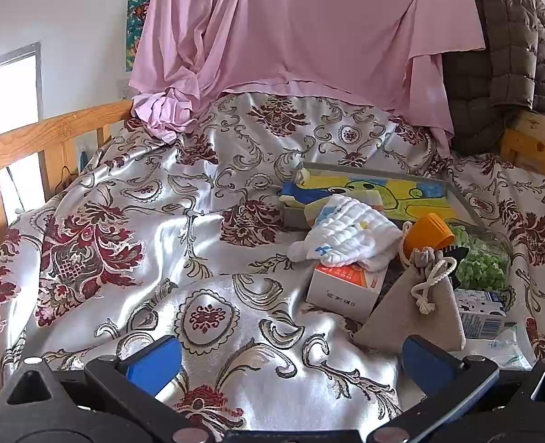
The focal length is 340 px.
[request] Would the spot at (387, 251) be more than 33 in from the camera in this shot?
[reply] No
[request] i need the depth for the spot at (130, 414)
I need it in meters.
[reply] 0.06 m
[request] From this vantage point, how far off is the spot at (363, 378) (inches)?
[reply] 10 in
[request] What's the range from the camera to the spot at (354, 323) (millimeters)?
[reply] 357 mm
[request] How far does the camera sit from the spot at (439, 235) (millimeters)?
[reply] 367 mm
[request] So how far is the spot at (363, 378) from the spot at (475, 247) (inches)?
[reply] 11 in
